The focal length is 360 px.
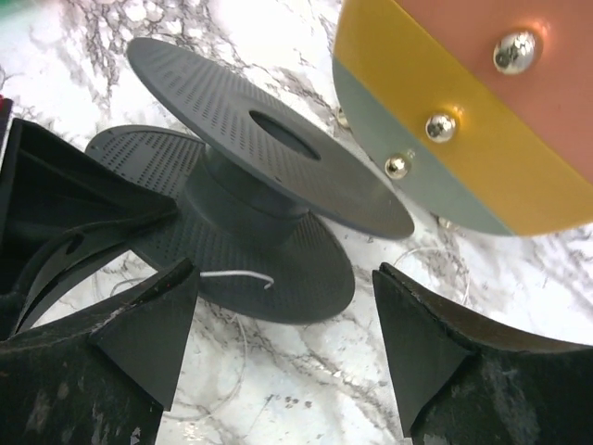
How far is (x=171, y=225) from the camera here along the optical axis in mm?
191

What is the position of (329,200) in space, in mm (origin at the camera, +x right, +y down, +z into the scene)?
(13, -11, 161)

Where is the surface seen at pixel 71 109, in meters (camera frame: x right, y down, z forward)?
(-0.230, -0.117, 0.363)

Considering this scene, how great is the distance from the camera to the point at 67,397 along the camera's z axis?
2.65 inches

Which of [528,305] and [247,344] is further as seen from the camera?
[528,305]

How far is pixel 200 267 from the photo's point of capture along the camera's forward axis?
0.582ft

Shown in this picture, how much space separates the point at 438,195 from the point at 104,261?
0.274 meters

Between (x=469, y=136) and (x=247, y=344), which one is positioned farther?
(x=247, y=344)

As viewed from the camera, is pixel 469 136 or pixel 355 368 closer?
pixel 469 136

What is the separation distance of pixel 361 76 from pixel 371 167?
116mm

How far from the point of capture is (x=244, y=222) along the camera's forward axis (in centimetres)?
21.2

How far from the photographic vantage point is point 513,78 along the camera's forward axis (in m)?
0.203

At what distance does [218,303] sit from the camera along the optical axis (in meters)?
0.168

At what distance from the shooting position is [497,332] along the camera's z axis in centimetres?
7.7

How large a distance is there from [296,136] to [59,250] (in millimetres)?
161

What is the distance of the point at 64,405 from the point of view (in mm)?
67

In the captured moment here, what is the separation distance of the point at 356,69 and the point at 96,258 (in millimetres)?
239

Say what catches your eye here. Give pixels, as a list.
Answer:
- dark grey spool (250, 176)
